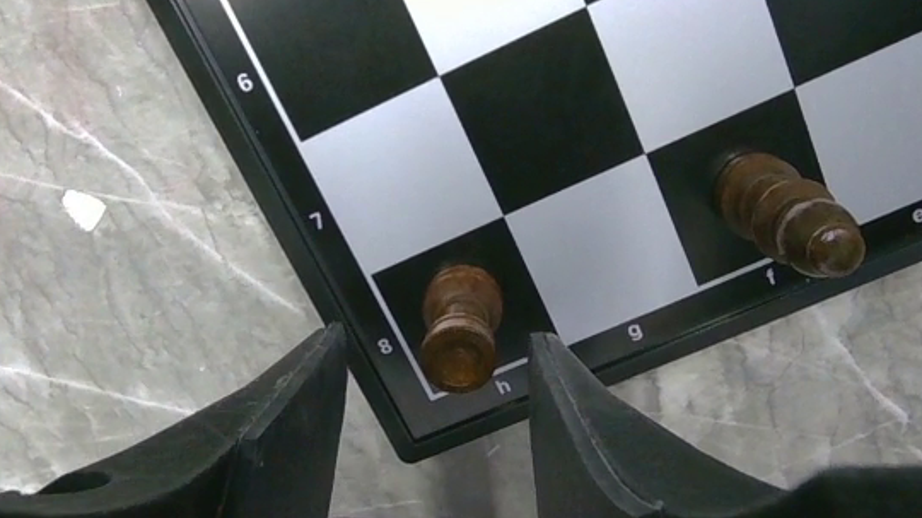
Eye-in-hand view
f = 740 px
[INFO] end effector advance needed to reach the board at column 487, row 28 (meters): 0.045
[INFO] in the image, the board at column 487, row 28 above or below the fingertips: above
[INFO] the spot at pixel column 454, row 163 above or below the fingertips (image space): above
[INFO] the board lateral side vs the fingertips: right
